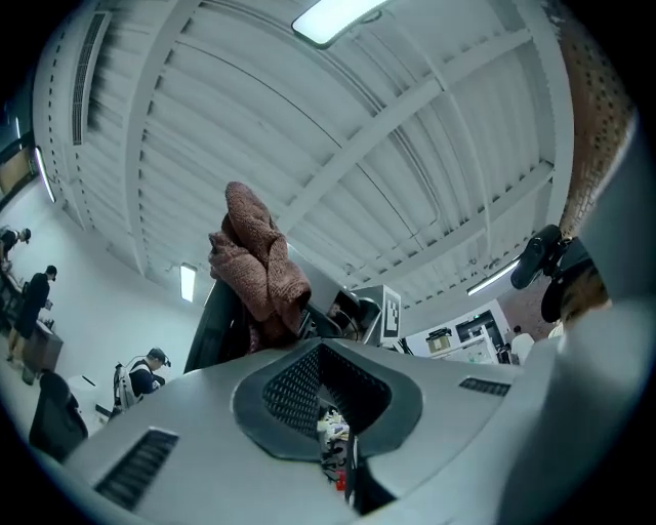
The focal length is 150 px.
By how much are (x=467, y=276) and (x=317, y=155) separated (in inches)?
122.10

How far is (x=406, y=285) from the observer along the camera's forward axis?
2.33 meters

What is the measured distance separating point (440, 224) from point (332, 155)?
4.326ft

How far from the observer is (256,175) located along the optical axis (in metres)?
1.08

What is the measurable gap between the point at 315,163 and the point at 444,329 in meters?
3.24

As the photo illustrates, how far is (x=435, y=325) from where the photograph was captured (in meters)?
2.81

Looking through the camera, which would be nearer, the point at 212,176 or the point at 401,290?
the point at 212,176

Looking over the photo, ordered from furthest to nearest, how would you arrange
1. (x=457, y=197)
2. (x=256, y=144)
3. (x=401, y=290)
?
(x=401, y=290)
(x=457, y=197)
(x=256, y=144)

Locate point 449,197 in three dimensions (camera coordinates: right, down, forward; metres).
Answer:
(1.189, -0.598, 1.189)

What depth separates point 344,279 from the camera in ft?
7.05

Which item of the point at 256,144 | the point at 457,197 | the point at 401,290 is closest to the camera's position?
the point at 256,144

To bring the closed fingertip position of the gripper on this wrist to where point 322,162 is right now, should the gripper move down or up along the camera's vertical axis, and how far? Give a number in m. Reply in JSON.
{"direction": "up", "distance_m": 0.769}

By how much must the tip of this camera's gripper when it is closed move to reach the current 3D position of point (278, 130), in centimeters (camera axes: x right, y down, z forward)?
(-32.8, -93.2, 73.7)

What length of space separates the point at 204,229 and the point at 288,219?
40.52 inches

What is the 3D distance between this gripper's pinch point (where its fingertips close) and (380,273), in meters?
2.09

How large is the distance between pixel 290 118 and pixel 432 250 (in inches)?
76.03

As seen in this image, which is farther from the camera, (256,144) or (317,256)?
(317,256)

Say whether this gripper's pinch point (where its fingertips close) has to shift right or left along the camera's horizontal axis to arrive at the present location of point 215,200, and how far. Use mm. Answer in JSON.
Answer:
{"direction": "left", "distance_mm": 1029}

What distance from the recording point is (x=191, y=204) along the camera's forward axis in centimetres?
121.6

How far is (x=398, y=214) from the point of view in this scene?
136.4cm

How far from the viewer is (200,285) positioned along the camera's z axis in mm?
2391

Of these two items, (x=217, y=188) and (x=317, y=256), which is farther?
(x=317, y=256)

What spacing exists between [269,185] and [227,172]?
0.37 metres

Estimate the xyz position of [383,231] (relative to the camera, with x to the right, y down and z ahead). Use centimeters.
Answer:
(59.8, -29.2, 151.2)

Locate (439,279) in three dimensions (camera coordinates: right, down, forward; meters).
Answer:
(1.900, 0.331, 2.232)

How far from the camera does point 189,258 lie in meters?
1.83

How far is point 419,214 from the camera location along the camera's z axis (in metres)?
1.35
